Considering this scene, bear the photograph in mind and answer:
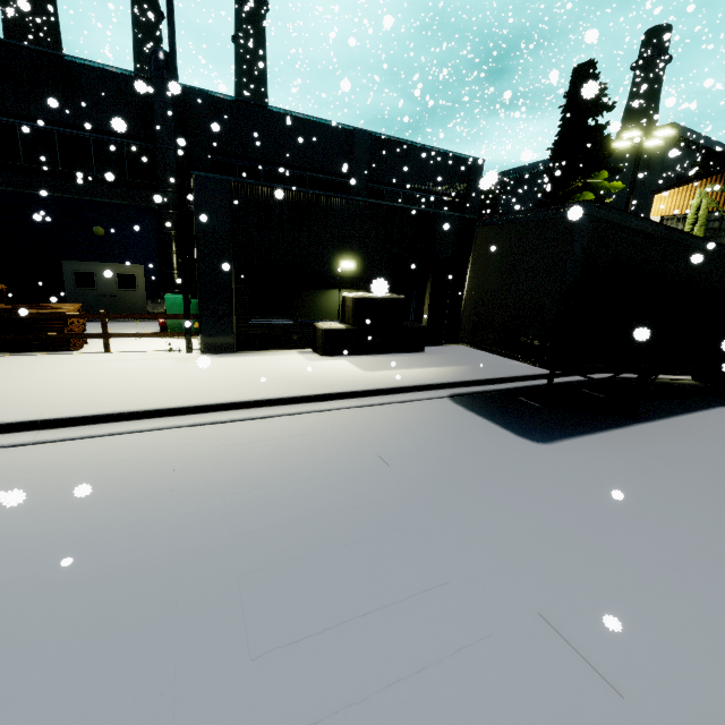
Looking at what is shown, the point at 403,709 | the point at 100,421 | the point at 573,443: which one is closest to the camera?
the point at 403,709

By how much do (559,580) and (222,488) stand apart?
4044 mm

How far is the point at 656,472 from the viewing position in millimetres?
5957

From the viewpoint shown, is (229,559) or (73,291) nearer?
(229,559)

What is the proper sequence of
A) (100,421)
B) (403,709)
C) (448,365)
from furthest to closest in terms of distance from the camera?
(448,365)
(100,421)
(403,709)

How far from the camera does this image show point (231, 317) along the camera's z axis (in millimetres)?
10961

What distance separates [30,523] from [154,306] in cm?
1520

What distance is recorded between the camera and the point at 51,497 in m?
4.43

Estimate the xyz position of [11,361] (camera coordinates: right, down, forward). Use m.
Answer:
(-8.67, -0.01, 8.97)

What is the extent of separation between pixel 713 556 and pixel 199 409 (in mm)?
7777

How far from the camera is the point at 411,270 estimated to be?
1347cm

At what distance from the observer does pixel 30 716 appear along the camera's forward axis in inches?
91.7

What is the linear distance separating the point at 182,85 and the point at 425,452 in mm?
18418

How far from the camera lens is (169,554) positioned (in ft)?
12.1

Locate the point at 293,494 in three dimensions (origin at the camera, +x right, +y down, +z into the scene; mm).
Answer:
(-907, 1746, 4797)

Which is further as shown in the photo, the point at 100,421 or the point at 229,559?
the point at 100,421

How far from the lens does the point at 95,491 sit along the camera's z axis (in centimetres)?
462

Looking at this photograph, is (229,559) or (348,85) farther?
(348,85)

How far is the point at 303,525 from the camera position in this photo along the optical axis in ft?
13.9

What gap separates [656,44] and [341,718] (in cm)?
5579

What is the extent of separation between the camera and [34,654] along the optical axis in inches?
106

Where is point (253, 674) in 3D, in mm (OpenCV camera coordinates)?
(-802, 2289, 2658)

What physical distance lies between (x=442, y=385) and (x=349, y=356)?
3.53m
